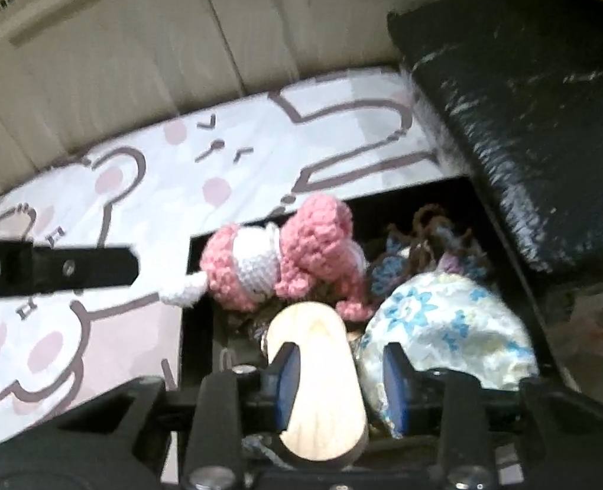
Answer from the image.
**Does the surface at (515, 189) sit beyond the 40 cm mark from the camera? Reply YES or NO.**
NO

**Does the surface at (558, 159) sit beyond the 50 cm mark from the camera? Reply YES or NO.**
NO

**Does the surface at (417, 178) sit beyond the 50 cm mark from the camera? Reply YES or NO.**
NO

